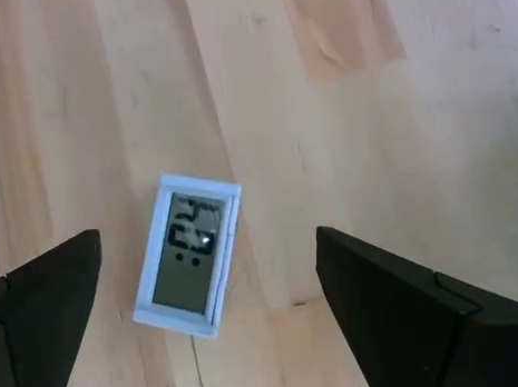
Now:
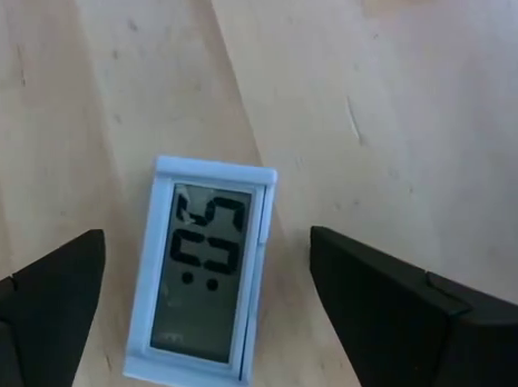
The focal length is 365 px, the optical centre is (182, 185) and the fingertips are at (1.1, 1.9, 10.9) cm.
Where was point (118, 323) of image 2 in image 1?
[128, 287]
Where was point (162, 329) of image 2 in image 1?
[160, 291]
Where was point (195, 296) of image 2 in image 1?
[184, 269]
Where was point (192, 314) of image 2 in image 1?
[181, 281]
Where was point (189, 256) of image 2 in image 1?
[181, 242]
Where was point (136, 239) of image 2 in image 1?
[145, 230]
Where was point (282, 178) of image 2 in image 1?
[245, 191]
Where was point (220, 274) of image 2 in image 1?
[201, 255]
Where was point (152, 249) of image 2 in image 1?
[155, 237]
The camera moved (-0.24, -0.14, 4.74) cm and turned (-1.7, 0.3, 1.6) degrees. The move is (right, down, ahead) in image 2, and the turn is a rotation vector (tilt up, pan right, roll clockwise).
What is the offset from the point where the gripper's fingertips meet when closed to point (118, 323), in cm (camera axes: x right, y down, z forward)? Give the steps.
In image 1: (128, 287)
Lens distortion: small
With the camera's turn undone = (128, 287) rotated by (1.7, -0.3, -1.6) degrees = (129, 277)
Parallax in y = 277 − 323 = -46 px
Pixels from centre = 277 − 185 = 92 px
Depth = (focal length × move down − pixels from centre × move ahead) / parallax = (365 × (-0.14) − 92 × 4.74) / (-46) = (-51.1 − 436.08) / (-46) = -487.18 / (-46) = 10.6 cm
Right of the camera = (x − centre x) × depth / focal length = (118 − 182) × 10.6 / 365 = -1.9 cm
Down from the camera = (y − centre y) × depth / focal length = (323 − 185) × 10.6 / 365 = 4.0 cm
Offset = (right, down, depth) − fingertips = (-1.9, 4.0, 10.6) − (1.1, 1.9, 10.9) = (-3.0, 2.1, -0.3) cm
Between the fingers? no
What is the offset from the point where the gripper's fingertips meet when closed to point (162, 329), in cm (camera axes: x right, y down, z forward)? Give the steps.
In image 1: (160, 291)
Lens distortion: small
With the camera's turn undone = (160, 291) rotated by (1.7, -0.3, -1.6) degrees = (161, 280)
Parallax in y = 280 − 329 = -49 px
Pixels from centre = 280 − 185 = 95 px
Depth = (focal length × move down − pixels from centre × move ahead) / parallax = (365 × (-0.14) − 95 × 4.74) / (-49) = (-51.1 − 450.3) / (-49) = -501.4 / (-49) = 10.2 cm
Right of the camera = (x − centre x) × depth / focal length = (162 − 182) × 10.2 / 365 = -0.6 cm
Down from the camera = (y − centre y) × depth / focal length = (329 − 185) × 10.2 / 365 = 4.0 cm
Offset = (right, down, depth) − fingertips = (-0.6, 4.0, 10.2) − (1.1, 1.9, 10.9) = (-1.7, 2.1, -0.7) cm
Between the fingers? no
